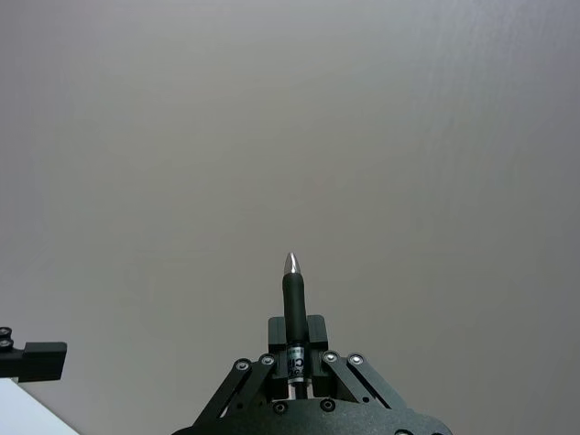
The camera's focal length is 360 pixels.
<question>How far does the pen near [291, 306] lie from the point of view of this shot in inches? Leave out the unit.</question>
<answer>6.2</answer>
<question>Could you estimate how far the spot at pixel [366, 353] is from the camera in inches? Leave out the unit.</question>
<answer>11.5</answer>
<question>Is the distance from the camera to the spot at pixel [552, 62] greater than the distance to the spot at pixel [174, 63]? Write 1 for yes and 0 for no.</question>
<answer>0</answer>
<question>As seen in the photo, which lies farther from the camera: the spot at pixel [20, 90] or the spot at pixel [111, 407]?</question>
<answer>spot at pixel [20, 90]</answer>
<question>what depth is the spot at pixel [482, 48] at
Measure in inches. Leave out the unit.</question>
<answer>11.3</answer>
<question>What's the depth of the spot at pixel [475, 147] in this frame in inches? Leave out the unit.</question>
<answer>11.0</answer>
